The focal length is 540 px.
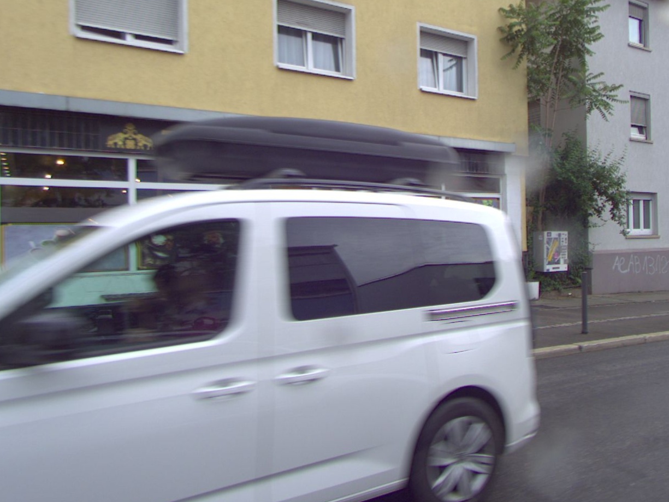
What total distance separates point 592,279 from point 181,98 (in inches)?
481

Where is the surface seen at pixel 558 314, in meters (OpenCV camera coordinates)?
(1.48, 0.40, 3.52)

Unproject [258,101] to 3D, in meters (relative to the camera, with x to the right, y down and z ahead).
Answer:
(-1.43, -2.70, 10.05)

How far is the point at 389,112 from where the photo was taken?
38.0 ft

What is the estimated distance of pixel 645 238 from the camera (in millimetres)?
16851

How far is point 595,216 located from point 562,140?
235 centimetres

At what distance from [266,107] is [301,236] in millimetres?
7823

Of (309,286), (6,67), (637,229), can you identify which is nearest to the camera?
(309,286)

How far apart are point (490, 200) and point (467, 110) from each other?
1008cm

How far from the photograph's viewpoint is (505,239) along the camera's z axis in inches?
132

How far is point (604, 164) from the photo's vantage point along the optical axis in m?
13.6

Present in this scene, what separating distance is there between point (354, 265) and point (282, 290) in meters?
0.47

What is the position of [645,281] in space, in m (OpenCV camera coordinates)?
(9.69, 0.92, 16.59)

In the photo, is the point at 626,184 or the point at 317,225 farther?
the point at 626,184

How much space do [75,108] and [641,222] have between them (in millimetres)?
16758

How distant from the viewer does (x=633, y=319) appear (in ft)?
30.3

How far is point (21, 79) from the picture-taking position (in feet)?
26.8

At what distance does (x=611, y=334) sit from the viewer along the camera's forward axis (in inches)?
307

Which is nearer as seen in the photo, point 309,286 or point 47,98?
point 309,286

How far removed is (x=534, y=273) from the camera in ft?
11.4

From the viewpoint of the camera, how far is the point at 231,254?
256 centimetres

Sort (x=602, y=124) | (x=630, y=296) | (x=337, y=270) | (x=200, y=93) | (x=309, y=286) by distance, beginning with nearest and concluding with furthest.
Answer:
(x=337, y=270)
(x=309, y=286)
(x=200, y=93)
(x=630, y=296)
(x=602, y=124)

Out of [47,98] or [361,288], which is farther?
[47,98]
